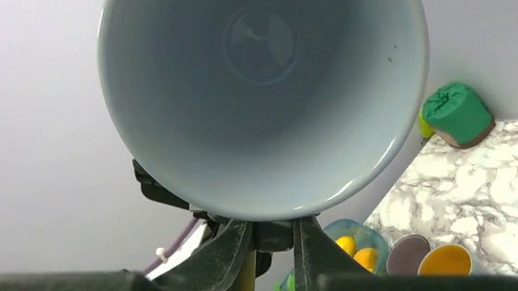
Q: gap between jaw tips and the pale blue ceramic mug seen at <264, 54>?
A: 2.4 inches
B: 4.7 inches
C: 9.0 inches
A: A
